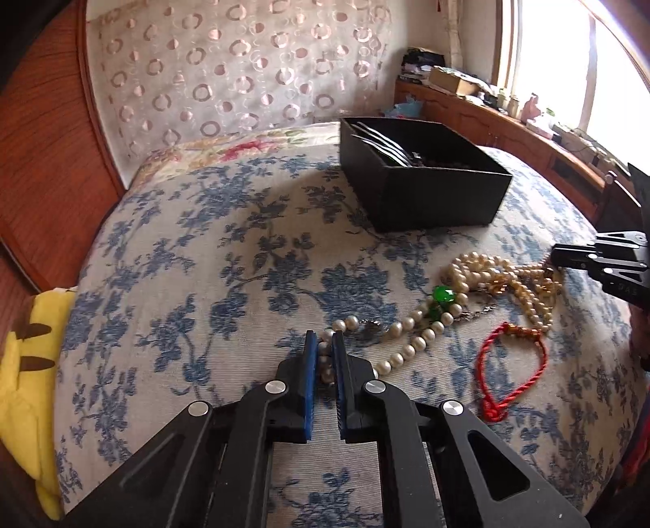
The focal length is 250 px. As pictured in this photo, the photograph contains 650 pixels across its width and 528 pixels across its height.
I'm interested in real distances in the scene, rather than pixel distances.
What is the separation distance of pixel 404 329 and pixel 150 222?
25.4 cm

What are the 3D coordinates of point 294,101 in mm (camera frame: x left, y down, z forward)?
(242, -1392, 1626)

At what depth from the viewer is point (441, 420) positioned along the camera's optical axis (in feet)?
0.208

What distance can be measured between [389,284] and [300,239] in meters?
0.073

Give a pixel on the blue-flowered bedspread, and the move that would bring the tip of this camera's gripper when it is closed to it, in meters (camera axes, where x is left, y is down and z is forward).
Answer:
[203,264], offset (0.089, -0.044, 0.039)

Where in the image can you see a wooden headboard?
(49,142)

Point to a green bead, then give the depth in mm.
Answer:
(443, 293), 137 mm

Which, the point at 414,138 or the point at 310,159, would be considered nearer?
the point at 414,138

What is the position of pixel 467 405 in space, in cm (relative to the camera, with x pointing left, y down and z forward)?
(-7.6, 6.9, 10.4)

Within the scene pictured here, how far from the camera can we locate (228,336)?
13.4cm

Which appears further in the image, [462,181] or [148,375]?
[462,181]

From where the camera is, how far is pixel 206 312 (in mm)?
143

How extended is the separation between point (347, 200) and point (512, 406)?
0.674 feet

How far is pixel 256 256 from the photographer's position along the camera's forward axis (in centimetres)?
17.3

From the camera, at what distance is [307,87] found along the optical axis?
61.14 inches

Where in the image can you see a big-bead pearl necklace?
(406, 349)

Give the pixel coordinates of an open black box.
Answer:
(427, 195)

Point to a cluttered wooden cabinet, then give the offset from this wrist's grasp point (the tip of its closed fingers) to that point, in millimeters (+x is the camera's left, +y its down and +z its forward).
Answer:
(518, 141), offset (-1058, -776, 772)

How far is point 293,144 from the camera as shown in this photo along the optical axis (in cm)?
101.1

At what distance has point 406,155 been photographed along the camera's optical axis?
0.205 m

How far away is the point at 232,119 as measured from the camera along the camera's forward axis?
5.180ft

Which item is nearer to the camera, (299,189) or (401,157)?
(401,157)

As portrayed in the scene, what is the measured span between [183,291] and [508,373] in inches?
8.59
